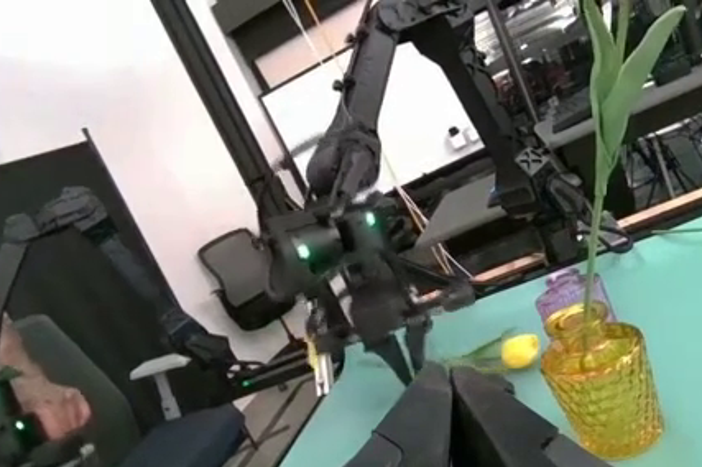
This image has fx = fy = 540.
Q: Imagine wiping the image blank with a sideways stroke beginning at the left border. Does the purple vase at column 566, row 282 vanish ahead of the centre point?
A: No
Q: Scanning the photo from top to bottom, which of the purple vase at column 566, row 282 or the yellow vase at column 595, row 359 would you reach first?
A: The purple vase
